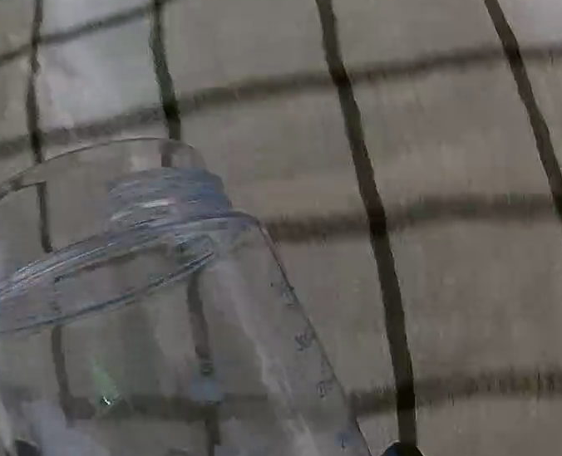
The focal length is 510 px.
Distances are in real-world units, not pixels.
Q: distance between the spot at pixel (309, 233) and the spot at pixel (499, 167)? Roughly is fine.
Roughly 6 cm
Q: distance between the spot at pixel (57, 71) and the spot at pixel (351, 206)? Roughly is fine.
Roughly 14 cm
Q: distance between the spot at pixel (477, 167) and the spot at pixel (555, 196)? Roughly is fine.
Roughly 3 cm
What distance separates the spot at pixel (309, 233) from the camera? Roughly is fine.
Roughly 16 cm
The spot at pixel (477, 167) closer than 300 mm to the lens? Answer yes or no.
Yes
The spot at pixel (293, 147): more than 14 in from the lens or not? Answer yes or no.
No
